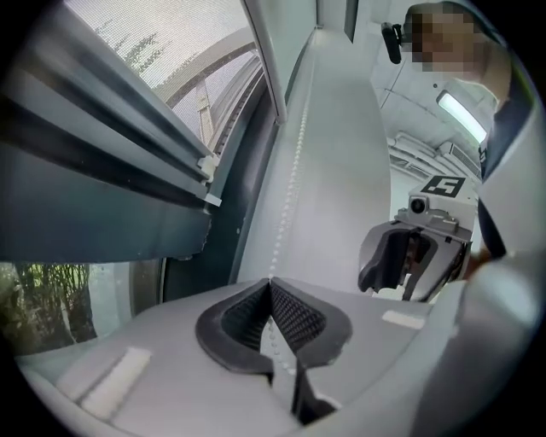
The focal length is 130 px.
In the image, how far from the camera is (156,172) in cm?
7.7

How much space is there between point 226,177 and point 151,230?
11.3 cm

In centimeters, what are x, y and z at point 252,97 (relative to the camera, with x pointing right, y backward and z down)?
(-2.8, -16.7, -19.8)

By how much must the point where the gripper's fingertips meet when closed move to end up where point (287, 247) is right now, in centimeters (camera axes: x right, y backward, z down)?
(2.0, -9.0, -0.6)

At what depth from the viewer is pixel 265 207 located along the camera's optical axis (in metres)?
0.215

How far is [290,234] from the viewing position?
202mm

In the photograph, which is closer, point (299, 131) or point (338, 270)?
point (338, 270)

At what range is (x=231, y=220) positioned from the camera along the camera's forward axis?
0.183m

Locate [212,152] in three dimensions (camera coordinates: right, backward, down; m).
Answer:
(-0.071, -0.139, -0.079)

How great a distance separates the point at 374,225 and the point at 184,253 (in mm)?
285

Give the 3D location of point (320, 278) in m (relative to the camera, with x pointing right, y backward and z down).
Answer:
(0.079, -0.183, 0.097)

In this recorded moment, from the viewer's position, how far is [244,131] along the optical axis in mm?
177

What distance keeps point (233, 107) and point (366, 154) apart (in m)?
0.245

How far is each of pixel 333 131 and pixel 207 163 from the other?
0.777 feet

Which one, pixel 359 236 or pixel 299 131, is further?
pixel 299 131

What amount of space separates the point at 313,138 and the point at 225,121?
16.1cm

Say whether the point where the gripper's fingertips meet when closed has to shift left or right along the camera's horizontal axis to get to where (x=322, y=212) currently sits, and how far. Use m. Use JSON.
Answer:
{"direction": "right", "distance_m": 0.075}

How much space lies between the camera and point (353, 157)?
0.198 metres

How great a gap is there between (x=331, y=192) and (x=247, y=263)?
0.182 metres

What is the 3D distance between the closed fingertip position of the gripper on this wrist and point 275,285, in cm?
1.5

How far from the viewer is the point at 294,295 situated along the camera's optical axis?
0.072 m

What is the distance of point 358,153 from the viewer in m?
0.197

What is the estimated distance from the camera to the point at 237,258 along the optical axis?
0.186 meters

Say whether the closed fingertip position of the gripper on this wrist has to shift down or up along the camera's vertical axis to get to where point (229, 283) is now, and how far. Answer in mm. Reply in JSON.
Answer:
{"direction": "down", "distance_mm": 47}
